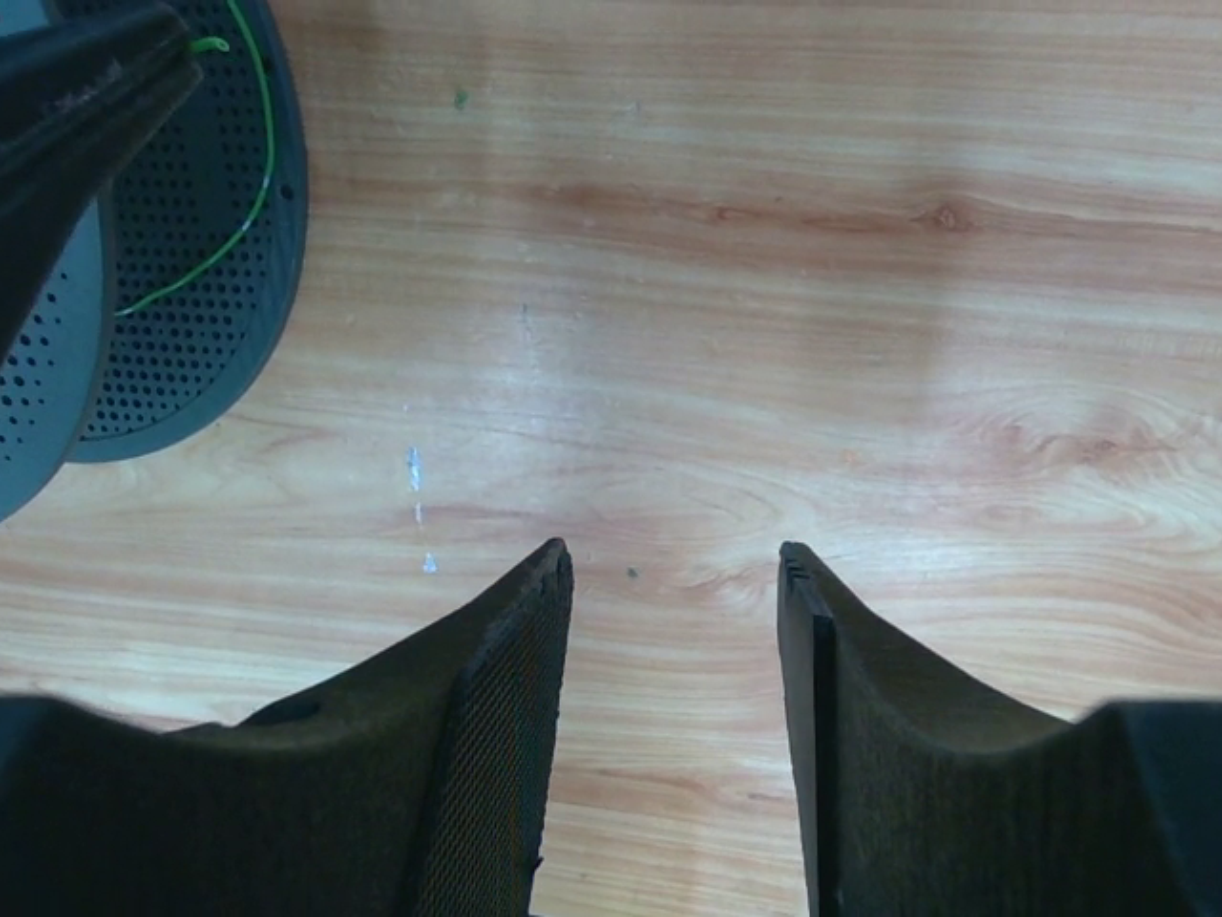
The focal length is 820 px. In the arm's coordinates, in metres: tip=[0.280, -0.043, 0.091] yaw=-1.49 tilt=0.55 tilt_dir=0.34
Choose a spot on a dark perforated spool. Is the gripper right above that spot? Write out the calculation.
Dark perforated spool: at (191, 344)
Spot straight below the gripper: (737, 429)
Offset right in the picture ≈ -0.161 m
Offset up in the picture ≈ 0.019 m
Picture right, in the arm's axes = (cos(yaw), sin(yaw)) = (cos(-1.49), sin(-1.49)) = (0.081, -0.997)
Picture up, in the arm's axes = (-sin(yaw), cos(yaw)) = (0.997, 0.081)
Move = offset right × picture right + offset up × picture up = -0.161 × (0.081, -0.997) + 0.019 × (0.997, 0.081) = (0.006, 0.162) m
Goal = tip + move = (0.280, -0.043) + (0.006, 0.162) = (0.286, 0.119) m
Length of the move = √(0.006² + 0.162²) = 0.162 m
Lined up (within 0.02 m)? 0.162 ≥ 0.02, so no
